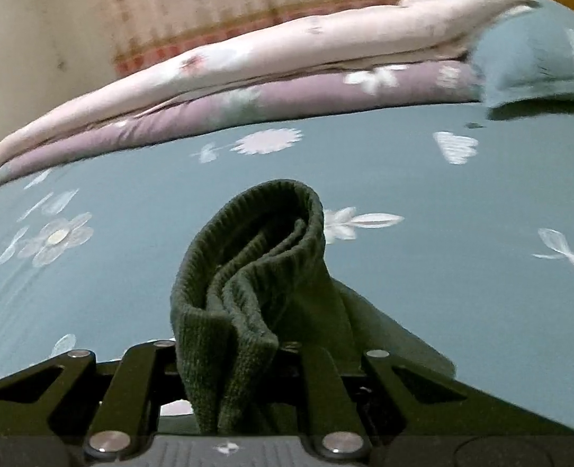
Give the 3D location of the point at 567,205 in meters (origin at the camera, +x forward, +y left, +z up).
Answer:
(0.432, -0.380, 0.037)

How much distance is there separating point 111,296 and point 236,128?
0.603 m

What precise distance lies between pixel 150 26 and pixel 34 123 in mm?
1415

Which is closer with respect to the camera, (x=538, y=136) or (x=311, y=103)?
(x=538, y=136)

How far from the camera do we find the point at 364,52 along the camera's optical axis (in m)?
0.850

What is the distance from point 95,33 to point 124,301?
2.519 meters

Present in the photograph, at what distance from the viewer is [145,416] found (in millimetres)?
64

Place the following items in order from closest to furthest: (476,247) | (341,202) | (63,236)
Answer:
(476,247) → (341,202) → (63,236)

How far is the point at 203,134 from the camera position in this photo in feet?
3.251

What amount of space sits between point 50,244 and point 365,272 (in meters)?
0.576

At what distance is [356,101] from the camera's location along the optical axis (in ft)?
2.871

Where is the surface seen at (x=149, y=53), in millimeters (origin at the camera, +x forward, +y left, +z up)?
(2295, 873, 1191)

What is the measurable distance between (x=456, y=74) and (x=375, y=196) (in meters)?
0.477

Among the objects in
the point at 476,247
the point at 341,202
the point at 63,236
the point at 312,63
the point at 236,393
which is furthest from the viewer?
the point at 312,63

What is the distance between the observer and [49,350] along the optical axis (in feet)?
1.309

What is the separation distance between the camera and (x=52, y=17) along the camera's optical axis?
2026 mm

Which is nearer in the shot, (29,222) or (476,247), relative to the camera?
(476,247)

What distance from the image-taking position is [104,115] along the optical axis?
3.446 ft

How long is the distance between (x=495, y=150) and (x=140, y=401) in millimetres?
672

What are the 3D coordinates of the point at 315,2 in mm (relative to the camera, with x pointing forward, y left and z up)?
(2048, -212, 1349)

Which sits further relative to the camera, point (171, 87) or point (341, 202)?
point (171, 87)

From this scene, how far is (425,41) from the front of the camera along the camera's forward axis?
2.641ft

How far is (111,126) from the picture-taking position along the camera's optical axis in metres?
1.046
